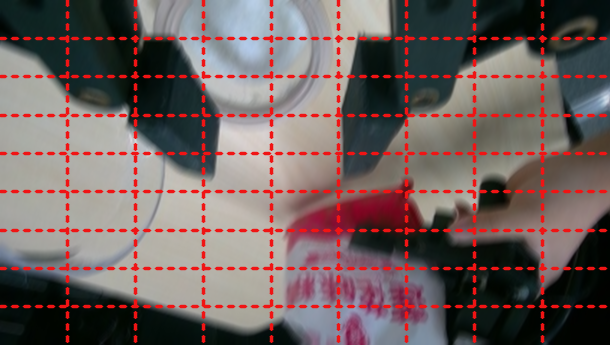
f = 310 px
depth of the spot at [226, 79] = 16.7 cm
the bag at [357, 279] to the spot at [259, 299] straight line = 32.0 cm
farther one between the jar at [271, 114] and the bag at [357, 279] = The bag
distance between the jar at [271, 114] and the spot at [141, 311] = 164.8 cm
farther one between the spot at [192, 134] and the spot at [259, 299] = The spot at [259, 299]
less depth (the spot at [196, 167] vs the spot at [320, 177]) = The spot at [196, 167]
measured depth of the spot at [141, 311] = 145.7 cm
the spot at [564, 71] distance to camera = 101.0 cm
